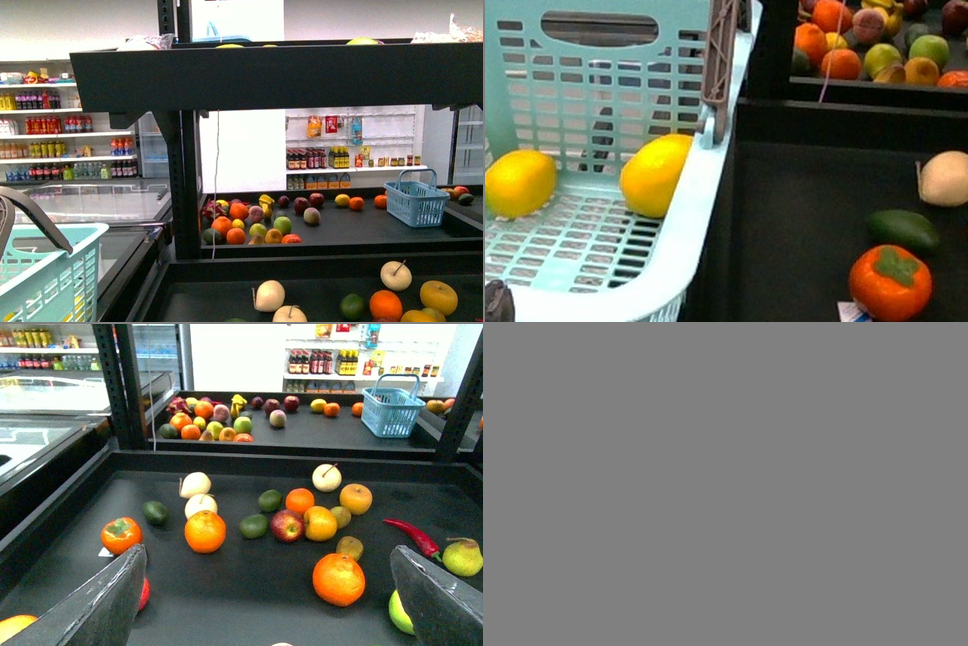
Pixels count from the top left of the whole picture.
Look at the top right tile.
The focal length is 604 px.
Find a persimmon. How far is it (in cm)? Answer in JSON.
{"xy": [886, 281], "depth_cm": 64.6}
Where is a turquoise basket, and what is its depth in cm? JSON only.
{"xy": [601, 271], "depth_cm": 49.2}
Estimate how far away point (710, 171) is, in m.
0.27
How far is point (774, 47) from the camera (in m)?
0.96
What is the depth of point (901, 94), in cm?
106.9
